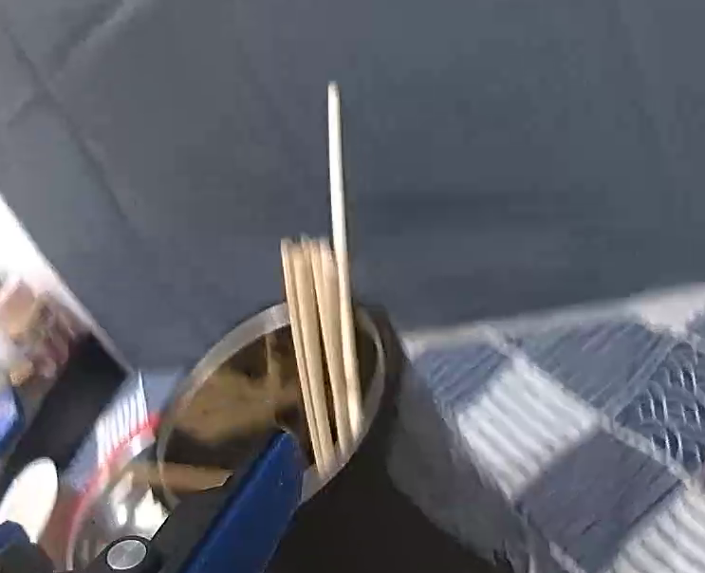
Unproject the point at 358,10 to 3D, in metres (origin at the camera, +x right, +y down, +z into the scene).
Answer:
(-0.003, -0.145, 0.288)

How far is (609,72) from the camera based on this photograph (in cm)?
26.0

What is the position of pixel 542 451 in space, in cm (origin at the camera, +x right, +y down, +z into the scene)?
(10.6, 9.6, 31.5)

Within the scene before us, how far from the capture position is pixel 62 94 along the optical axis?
40.7 centimetres

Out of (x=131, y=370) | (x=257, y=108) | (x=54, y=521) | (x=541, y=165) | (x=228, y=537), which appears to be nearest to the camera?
(x=228, y=537)

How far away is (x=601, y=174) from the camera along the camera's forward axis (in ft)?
0.98

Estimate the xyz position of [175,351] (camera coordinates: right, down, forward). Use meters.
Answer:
(-0.186, 0.066, 0.586)

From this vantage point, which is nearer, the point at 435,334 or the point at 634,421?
the point at 634,421

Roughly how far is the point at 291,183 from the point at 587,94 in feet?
0.65

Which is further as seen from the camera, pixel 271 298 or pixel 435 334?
pixel 271 298

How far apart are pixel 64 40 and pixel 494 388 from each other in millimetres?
397

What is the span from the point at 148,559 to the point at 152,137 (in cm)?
37.3

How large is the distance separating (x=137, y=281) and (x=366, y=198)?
0.27 metres

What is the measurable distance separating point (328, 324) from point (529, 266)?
0.19 meters

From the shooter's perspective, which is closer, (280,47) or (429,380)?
(280,47)

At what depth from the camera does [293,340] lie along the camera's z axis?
24.5 cm

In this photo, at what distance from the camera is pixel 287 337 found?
245 mm

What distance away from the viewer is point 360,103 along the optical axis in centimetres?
32.5

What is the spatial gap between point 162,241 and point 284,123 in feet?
0.59

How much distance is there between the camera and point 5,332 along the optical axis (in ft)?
1.94

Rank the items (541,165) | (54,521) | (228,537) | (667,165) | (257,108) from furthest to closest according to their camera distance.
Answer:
(54,521) > (257,108) > (541,165) > (667,165) > (228,537)

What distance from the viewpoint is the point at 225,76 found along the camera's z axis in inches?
13.56

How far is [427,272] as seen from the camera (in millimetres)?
397
